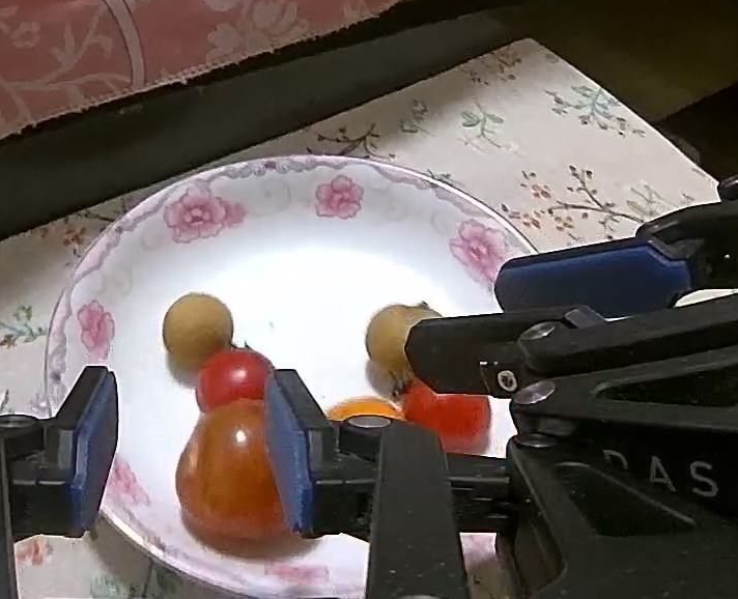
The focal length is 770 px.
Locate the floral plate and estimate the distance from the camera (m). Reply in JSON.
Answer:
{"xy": [95, 327], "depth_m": 0.262}

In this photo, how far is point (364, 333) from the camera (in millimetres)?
296

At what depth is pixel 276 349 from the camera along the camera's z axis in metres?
0.287

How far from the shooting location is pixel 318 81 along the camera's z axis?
1.184 feet

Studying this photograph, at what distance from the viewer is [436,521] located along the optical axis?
8.7cm

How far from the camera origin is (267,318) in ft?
0.968

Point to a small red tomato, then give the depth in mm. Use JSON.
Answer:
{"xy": [235, 376], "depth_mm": 247}

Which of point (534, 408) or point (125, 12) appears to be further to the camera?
point (125, 12)

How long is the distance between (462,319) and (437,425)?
0.275 feet

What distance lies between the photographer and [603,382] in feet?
0.389

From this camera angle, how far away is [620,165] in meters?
0.384

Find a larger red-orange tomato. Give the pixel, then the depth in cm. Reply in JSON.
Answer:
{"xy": [230, 488], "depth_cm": 21.1}

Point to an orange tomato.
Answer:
(360, 408)

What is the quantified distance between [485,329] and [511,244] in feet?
0.435

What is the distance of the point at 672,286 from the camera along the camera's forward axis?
0.572ft

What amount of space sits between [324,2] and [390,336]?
15.6 cm

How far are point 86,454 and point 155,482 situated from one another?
5.22 inches

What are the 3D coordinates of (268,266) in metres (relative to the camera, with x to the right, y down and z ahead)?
(-0.040, -0.013, 0.309)

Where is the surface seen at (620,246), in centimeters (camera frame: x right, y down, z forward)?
(6.2, -1.2, 18.3)

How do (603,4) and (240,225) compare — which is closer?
(240,225)

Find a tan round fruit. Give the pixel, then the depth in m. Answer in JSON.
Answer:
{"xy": [197, 324], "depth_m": 0.263}

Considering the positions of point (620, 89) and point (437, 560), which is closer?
point (437, 560)
